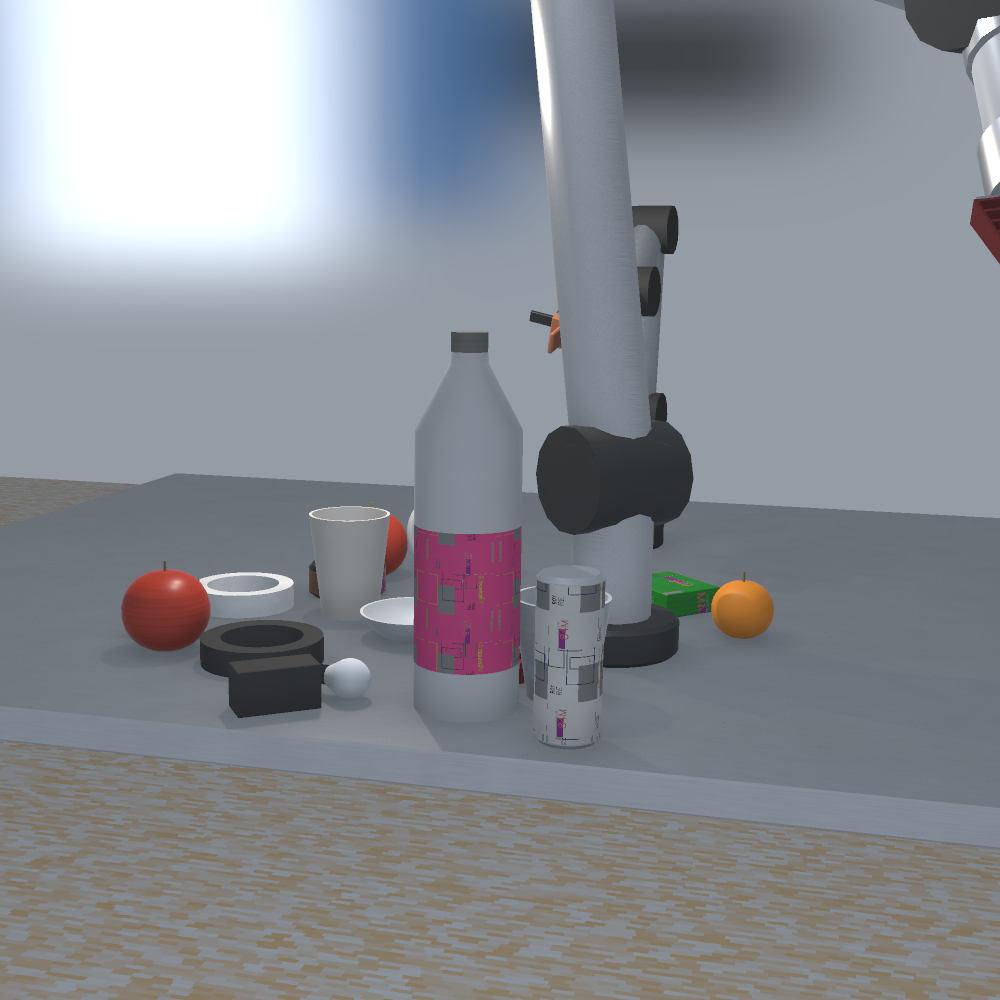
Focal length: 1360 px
Operator: Distance to the cup near (349, 558) exceeds distance to the box near (274, 685) by how much? Roughly is fine.
Robot: From the camera, the cup near (349, 558) is more distant than the box near (274, 685) by 0.3 m.
Operator: Distance to pixel (373, 620) exceeds distance to the bottle near (467, 543) by how much? Roughly is fine.
Robot: From the camera, pixel (373, 620) is more distant than the bottle near (467, 543) by 0.2 m.
Operator: Distance to pixel (32, 878) exceeds distance to pixel (837, 692) by how much? Roughly is fine.
Robot: From the camera, pixel (32, 878) is more distant than pixel (837, 692) by 1.2 m.
Operator: Distance to pixel (603, 868) exceeds distance to pixel (597, 175) by how much? Roughly is fine.
Robot: From the camera, pixel (603, 868) is more distant than pixel (597, 175) by 1.2 m.
